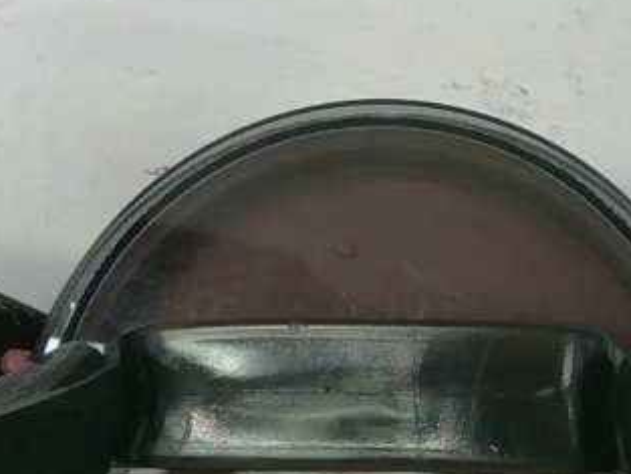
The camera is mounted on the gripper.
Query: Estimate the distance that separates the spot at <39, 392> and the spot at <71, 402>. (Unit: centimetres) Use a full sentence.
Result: Between the spot at <39, 392> and the spot at <71, 402>, the distance is 0.6 centimetres.
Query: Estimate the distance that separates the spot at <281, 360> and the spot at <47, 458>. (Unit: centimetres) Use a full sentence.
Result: Between the spot at <281, 360> and the spot at <47, 458>, the distance is 3.7 centimetres.
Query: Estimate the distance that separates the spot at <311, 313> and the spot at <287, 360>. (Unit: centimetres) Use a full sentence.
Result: Between the spot at <311, 313> and the spot at <287, 360>, the distance is 4.6 centimetres.
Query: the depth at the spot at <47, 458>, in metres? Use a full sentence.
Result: In camera coordinates, the spot at <47, 458> has a depth of 0.120 metres.
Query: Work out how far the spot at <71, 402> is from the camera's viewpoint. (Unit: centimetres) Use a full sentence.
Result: The spot at <71, 402> is at a depth of 12.7 centimetres.
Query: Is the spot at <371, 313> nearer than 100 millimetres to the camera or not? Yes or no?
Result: no
